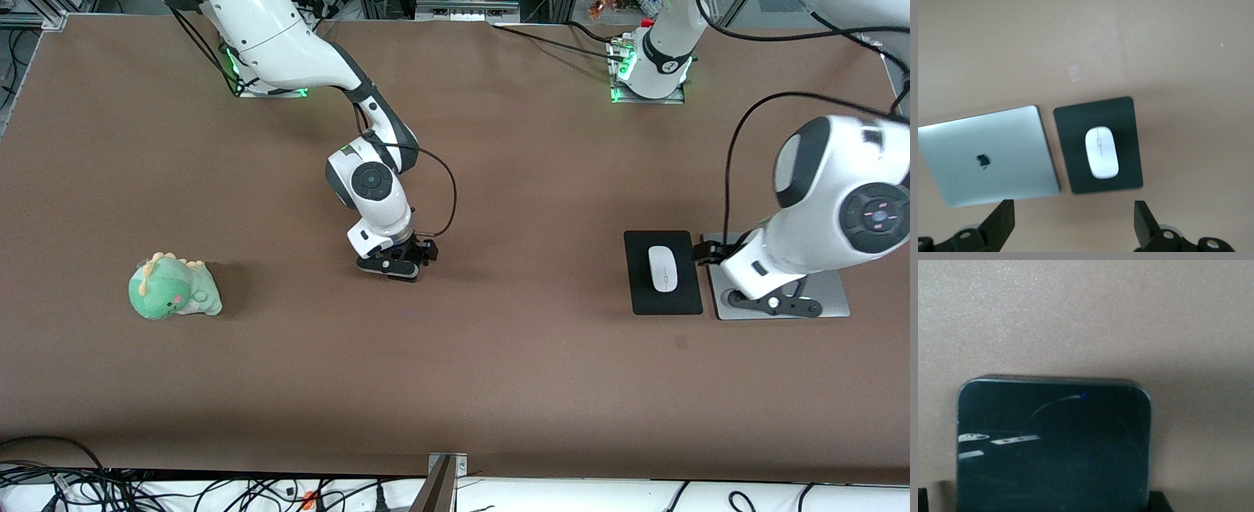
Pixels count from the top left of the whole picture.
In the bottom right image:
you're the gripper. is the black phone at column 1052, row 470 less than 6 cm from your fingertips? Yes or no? yes
